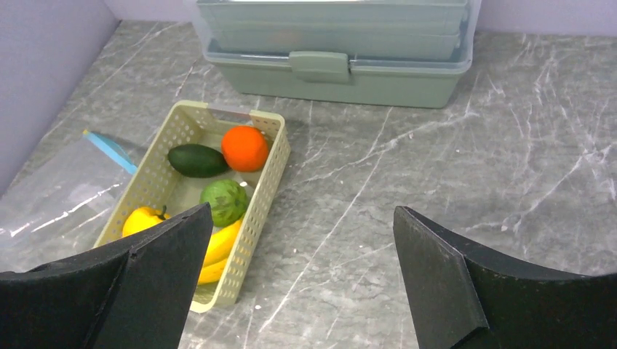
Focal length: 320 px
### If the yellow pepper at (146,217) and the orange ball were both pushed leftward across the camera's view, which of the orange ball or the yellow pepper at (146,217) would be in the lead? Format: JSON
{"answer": "the yellow pepper"}

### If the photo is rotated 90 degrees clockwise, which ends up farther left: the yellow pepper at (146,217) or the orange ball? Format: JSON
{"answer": "the yellow pepper"}

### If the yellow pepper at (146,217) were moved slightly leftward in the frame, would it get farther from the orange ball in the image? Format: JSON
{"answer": "yes"}

